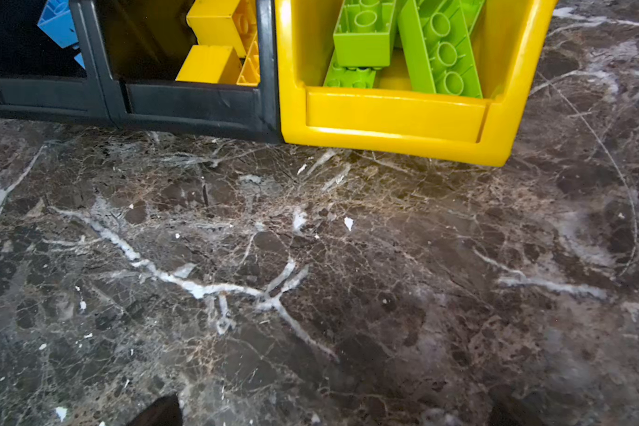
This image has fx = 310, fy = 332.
- Work out how far left or right the yellow brick at (211, 65) is from the claw.
- left: 7.7 cm
- What's the horizontal offset of the studs-up blue brick at (56, 20) from the tool tip in this view?
- left: 20.4 cm
- What forward advance puts the fingertips level with the studs-up blue brick at (56, 20)?
- 21.7 cm
- From the wrist cam's point of view, where is the yellow bin at (393, 119) relative to the gripper's aim, horizontally and vertically?
- right: 3.3 cm, up: 6.5 cm
- What's the left-right and up-down distance between where the gripper is pointing and the lime green lego at (439, 57)?
- right: 6.3 cm, up: 9.2 cm
- In the direction the gripper is pointing, how far off is the lime green lego at (439, 57)?
- 13.8 cm
- How far does the TCP still need to travel forward to reach the level of the yellow brick at (211, 65)?
- 16.9 cm
- How far should the end effector advance along its axis to be level with the yellow bin at (393, 119)?
- 10.6 cm
